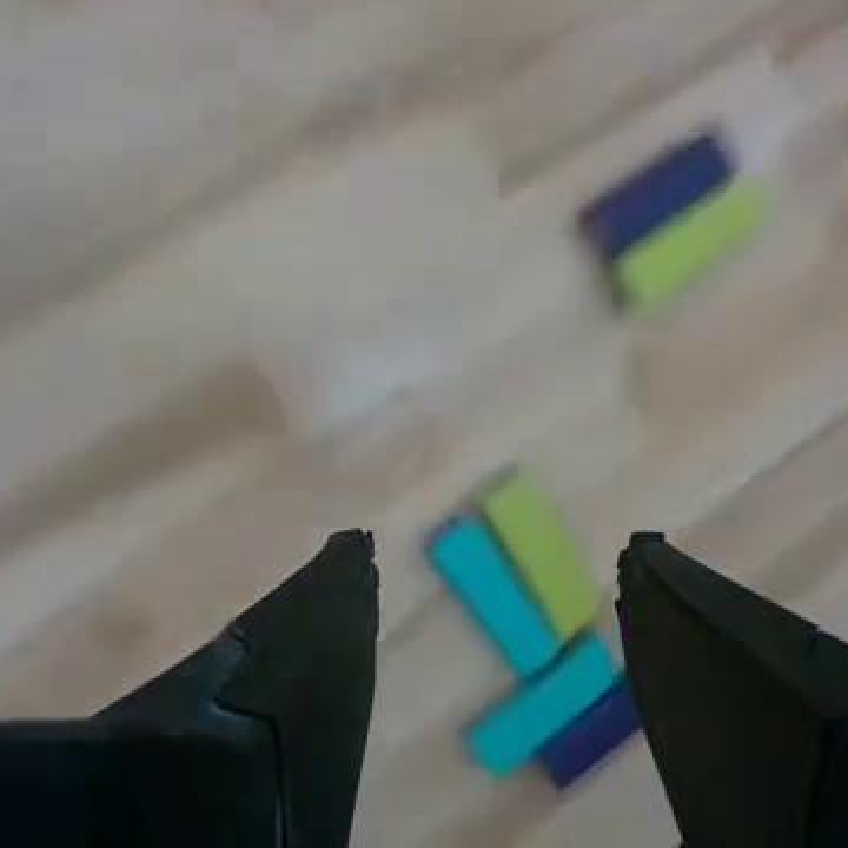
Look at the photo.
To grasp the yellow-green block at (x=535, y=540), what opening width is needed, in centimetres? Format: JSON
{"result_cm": 2.9}

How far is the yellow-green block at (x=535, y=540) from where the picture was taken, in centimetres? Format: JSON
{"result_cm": 33.3}

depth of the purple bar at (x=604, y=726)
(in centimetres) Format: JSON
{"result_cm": 35.2}

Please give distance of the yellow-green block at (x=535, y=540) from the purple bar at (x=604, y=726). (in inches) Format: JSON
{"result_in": 3.8}

